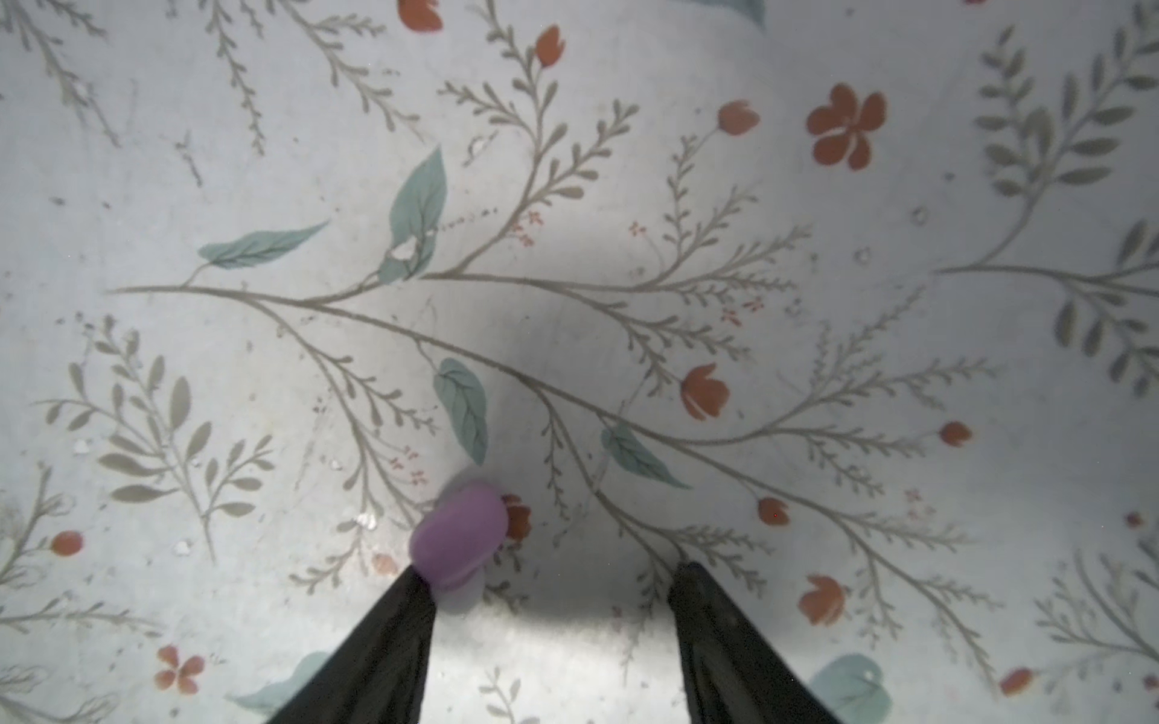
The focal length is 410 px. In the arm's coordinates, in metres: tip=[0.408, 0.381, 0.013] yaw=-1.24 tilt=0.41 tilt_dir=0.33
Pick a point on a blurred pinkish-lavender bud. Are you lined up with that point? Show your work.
Blurred pinkish-lavender bud: at (460, 535)
Where the gripper would land: (564, 586)
Error right in the picture: about -0.022 m
Error up in the picture: about 0.015 m
Picture right, in the arm's axes = (cos(yaw), sin(yaw)) = (cos(-1.24), sin(-1.24)) = (0.325, -0.946)
Picture up, in the arm's axes = (-sin(yaw), cos(yaw)) = (0.946, 0.325)
Move = error right * picture right + error up * picture up = -0.022 * (0.325, -0.946) + 0.015 * (0.946, 0.325) = (0.007, 0.026) m
Target = tip + move = (0.408, 0.381) + (0.007, 0.026) = (0.415, 0.407) m
Distance to move = sqrt(0.007^2 + 0.026^2) = 0.027 m
Lined up (within 0.02 m)? 0.027 >= 0.02, so no
